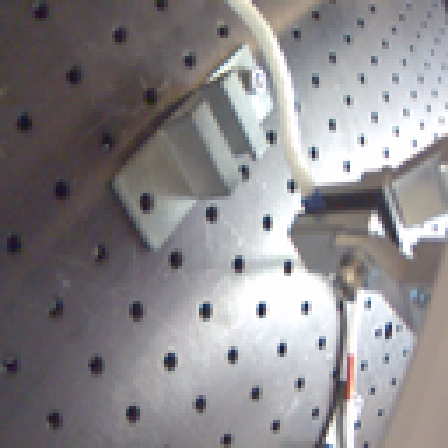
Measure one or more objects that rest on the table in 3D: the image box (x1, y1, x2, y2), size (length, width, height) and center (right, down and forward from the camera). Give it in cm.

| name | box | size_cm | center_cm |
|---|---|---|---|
| grey metal bracket | [112, 49, 273, 252] | [8.8, 3.1, 2.8] | [-0.4, -3.0, 15.6] |

